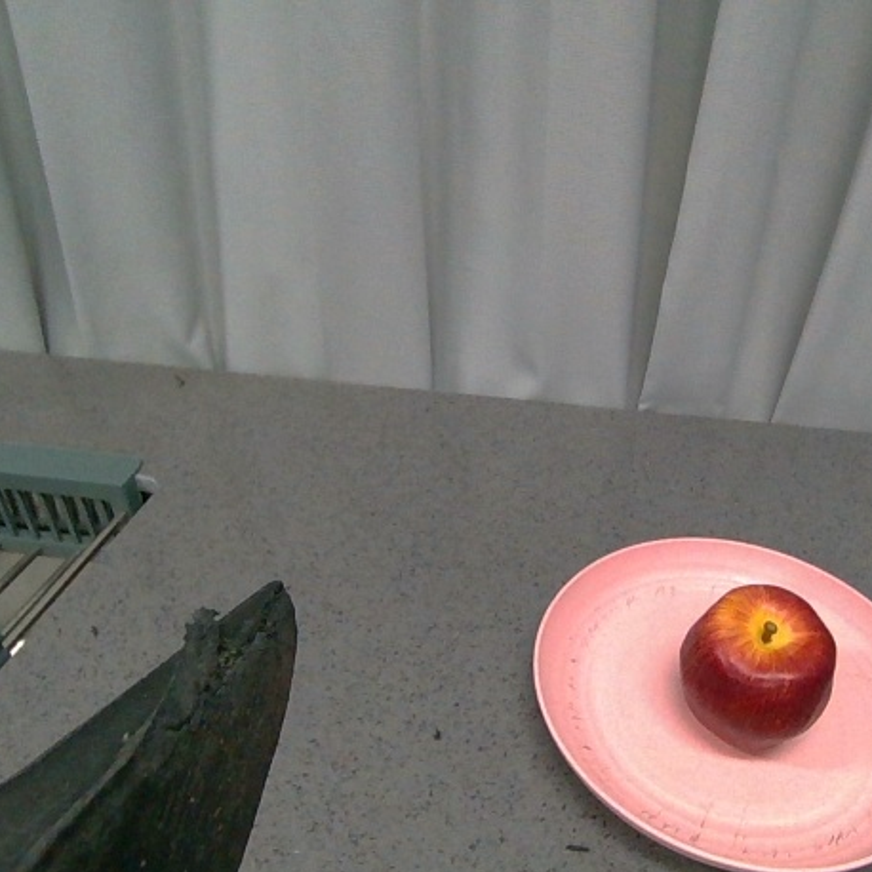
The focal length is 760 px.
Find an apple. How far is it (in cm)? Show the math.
Location: (760, 667)
Edges: (703, 723), (814, 612)
Span in pixels = √((814 − 703)² + (723 − 612)²) = 157 px
True span ≈ 8.2 cm
Depth = focal length × true span / span in pixels = 760 × 8.2 / 157 = 39.7 cm
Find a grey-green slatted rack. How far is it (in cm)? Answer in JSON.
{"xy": [23, 499], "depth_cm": 62.1}
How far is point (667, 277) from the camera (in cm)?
64.5
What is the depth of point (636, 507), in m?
0.600
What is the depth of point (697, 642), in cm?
39.4
